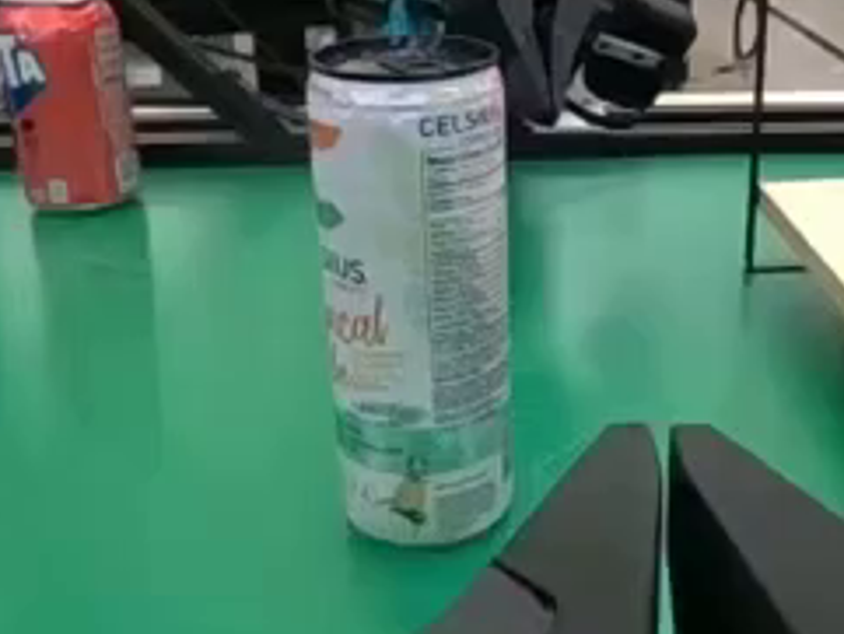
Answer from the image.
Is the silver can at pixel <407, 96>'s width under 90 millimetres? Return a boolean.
True

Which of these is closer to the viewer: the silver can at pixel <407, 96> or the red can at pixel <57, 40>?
The silver can

